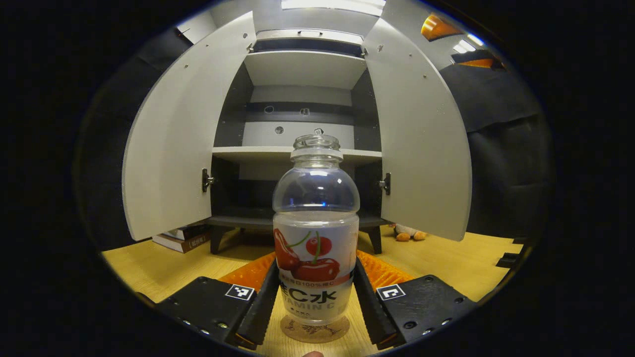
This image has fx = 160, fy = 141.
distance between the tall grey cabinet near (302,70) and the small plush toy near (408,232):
779 millimeters
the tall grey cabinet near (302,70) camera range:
485 millimeters
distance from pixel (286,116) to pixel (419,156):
532 millimeters
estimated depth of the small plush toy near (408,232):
444 millimeters
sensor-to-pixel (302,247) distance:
82 millimeters
